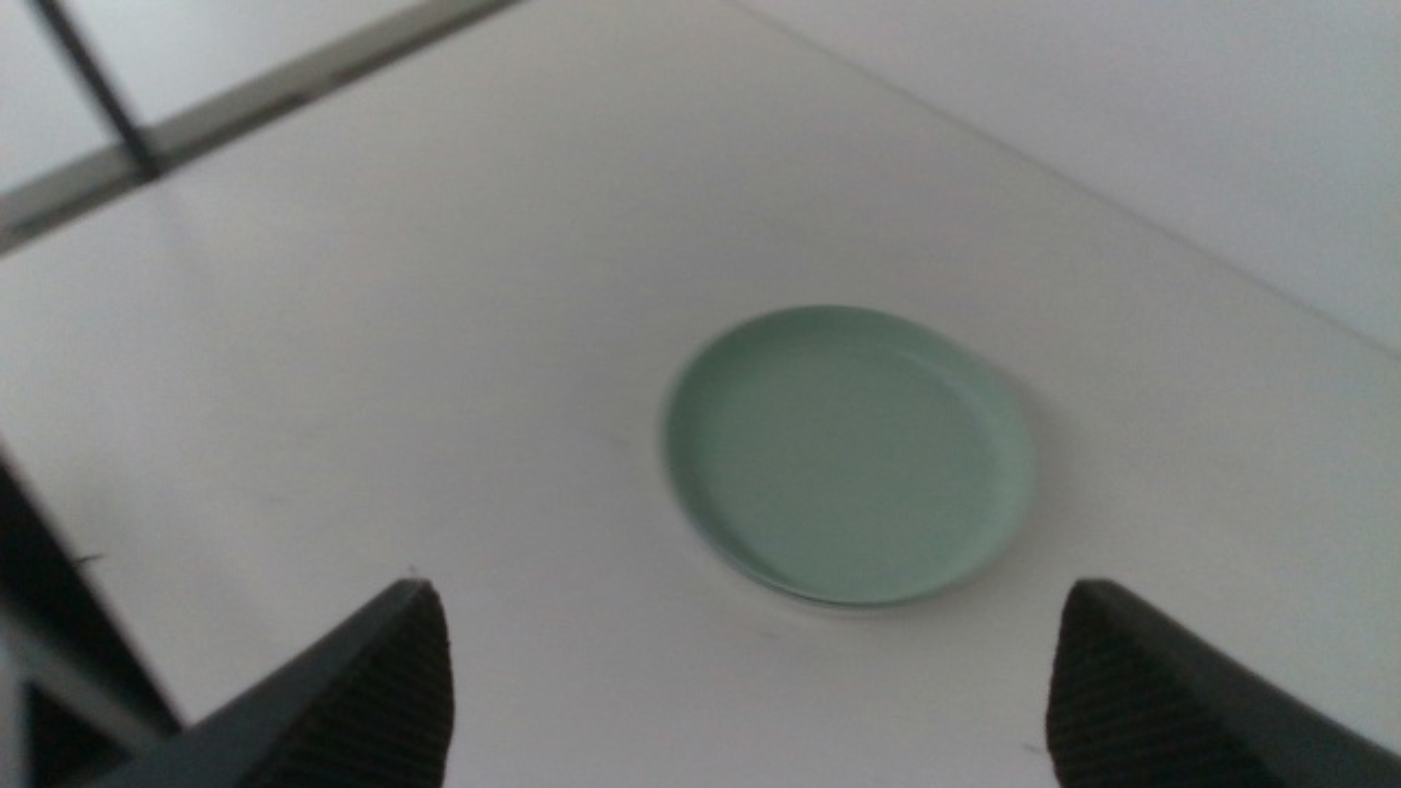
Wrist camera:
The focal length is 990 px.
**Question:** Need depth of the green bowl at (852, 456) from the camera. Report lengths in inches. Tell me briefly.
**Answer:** Looking through the camera, the green bowl at (852, 456) is about 20.3 in away.

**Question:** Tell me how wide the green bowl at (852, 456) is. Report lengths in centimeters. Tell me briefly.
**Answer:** To fit around the green bowl at (852, 456), the fingers should spread 18.7 cm.

